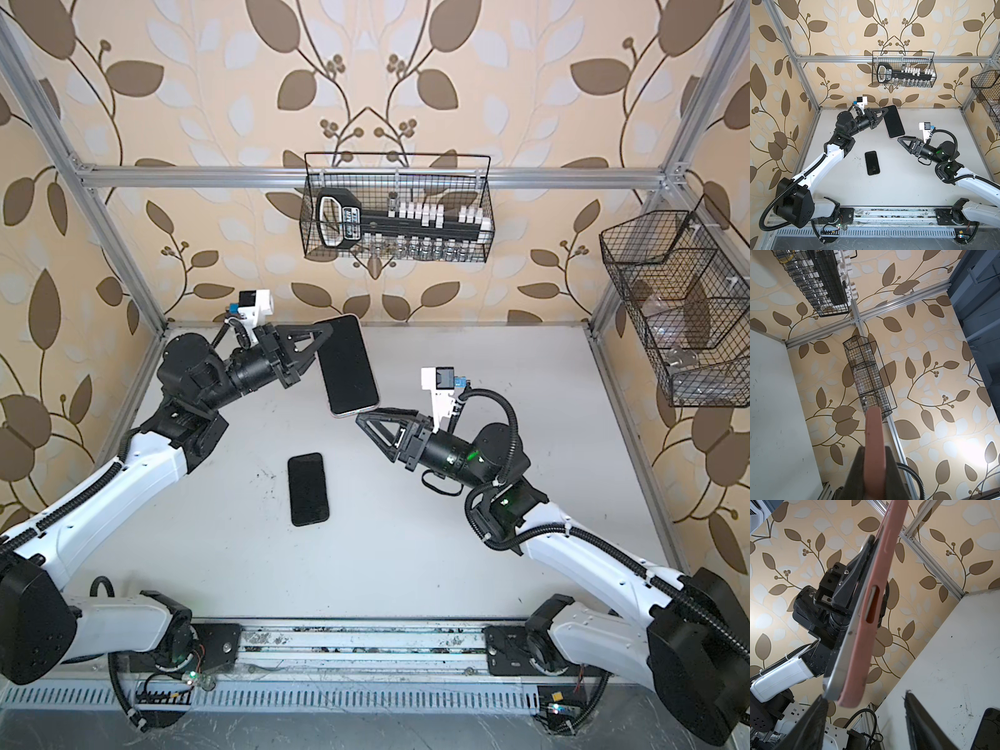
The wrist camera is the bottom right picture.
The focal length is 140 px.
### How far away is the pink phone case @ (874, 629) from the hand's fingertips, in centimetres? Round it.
Around 5 cm

